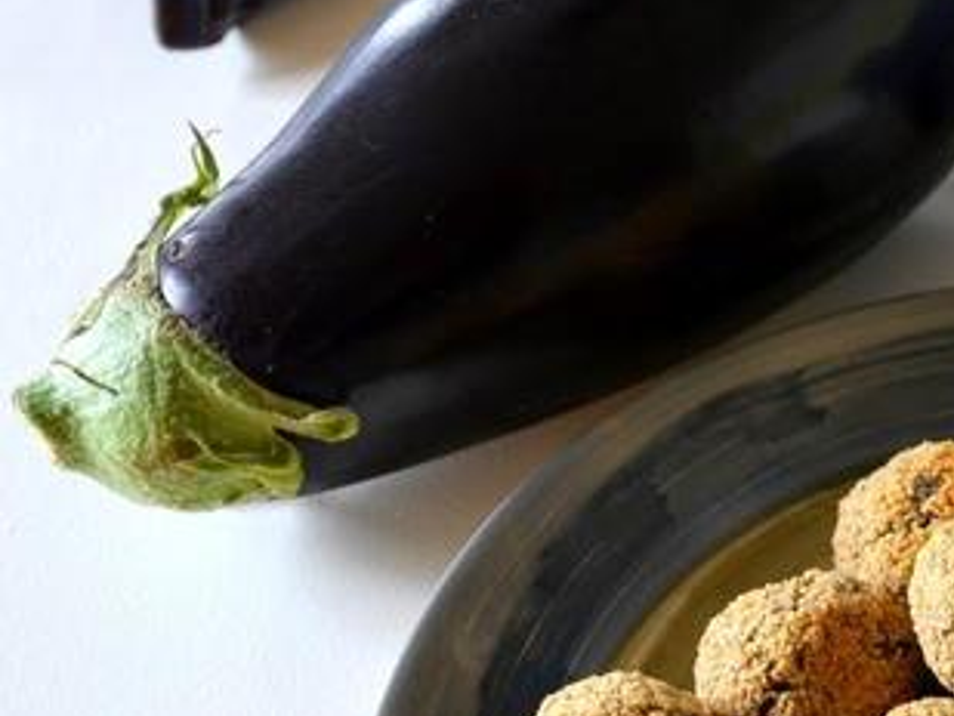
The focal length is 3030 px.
> Let me know the depth of the eggplant green calyx at pixel 168,393. Use inches.
23.5 inches
> The eggplant at pixel 548,171 — depth in inches?
24.2 inches
> Of the surface at 54,594 and the surface at 245,128, which has the smaller depth?
The surface at 54,594
